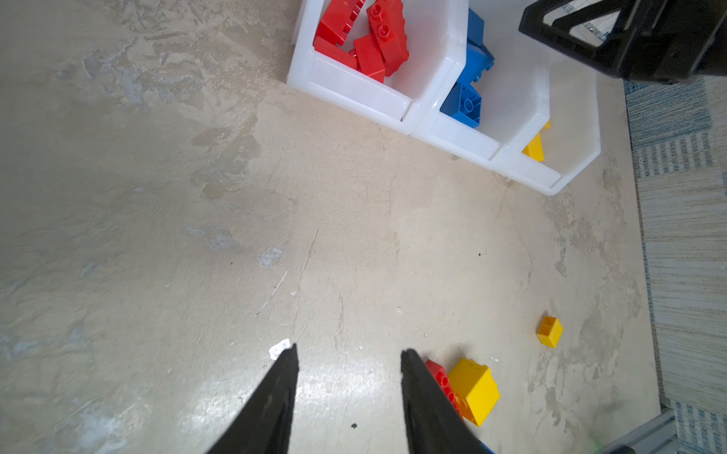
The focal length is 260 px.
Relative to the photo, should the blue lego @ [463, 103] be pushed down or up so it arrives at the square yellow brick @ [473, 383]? Down
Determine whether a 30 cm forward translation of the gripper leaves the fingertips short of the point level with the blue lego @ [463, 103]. No
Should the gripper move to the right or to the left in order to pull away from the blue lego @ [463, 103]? Left
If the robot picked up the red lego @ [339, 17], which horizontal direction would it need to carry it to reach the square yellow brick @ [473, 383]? Right
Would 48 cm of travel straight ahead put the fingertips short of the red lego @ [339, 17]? No
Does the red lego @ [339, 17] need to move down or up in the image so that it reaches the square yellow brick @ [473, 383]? Down
